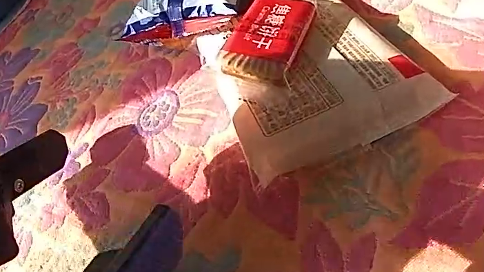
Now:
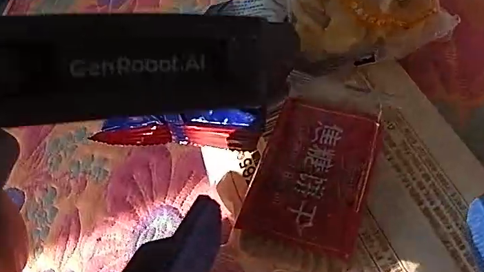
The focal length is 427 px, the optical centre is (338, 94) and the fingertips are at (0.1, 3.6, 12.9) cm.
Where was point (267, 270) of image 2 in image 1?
[236, 83]
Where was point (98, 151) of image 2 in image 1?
[114, 70]
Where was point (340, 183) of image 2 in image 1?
[287, 29]
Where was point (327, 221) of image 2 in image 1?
[276, 44]
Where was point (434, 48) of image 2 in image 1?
out of view
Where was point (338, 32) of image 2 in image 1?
out of view
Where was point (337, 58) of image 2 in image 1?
out of view
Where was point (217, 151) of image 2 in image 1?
[208, 37]
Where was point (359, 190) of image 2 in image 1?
[299, 36]
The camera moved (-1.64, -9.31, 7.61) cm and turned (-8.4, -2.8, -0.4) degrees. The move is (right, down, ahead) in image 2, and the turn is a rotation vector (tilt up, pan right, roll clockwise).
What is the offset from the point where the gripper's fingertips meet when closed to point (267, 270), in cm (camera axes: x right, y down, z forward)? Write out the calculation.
Same point in image 1: (236, 83)
Lens distortion: significant, but it mostly cancels in the depth
With the camera's turn undone = (236, 83) rotated by (8.4, 2.8, 0.4) degrees = (257, 19)
Shift in y = 19 − 270 = -251 px
Pixels from centre = 19 − 94 = -75 px
Depth = (focal length × move down − pixels from centre × move ahead) / shift = (427 × (-9.31) − (-75) × 7.61) / (-251) = (-3975.37 − (-570.75)) / (-251) = -3404.62 / (-251) = 13.6 cm
Right of the camera ≈ -2.4 cm
Down from the camera ≈ 6.0 cm
Offset = (right, down, depth) − fingertips = (-2.4, 6.0, 13.6) − (0.1, 3.6, 12.9) = (-2.5, 2.4, 0.7) cm
Would closing now pinch that exact spot? no
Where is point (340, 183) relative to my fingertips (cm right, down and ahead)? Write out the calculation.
Same point in image 1: (287, 29)
Lens distortion: small
With the camera's turn undone = (287, 29) rotated by (8.4, 2.8, 0.4) degrees = (307, -37)
Shift in y = -37 − 183 = -220 px
Pixels from centre = -37 − 94 = -131 px
Depth = (focal length × move down − pixels from centre × move ahead) / shift = (427 × (-9.31) − (-131) × 7.61) / (-220) = (-3975.37 − (-996.91)) / (-220) = -2978.46 / (-220) = 13.5 cm
Right of the camera = (x − centre x) × depth / focal length = (340 − 338) × 13.5 / 427 = 0.1 cm
Down from the camera = (y − centre y) × depth / focal length = (183 − 94) × 13.5 / 427 = 2.8 cm
Offset = (right, down, depth) − fingertips = (0.1, 2.8, 13.5) − (0.1, 3.6, 12.9) = (0.0, -0.8, 0.6) cm
Would closing now pinch that exact spot? maybe
